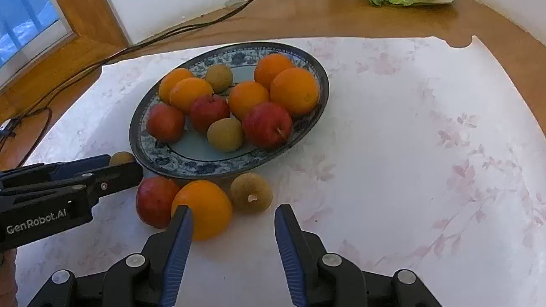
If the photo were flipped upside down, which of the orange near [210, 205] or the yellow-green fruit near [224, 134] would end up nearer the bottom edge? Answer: the yellow-green fruit
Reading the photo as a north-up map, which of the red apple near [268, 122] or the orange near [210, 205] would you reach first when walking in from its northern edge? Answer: the red apple
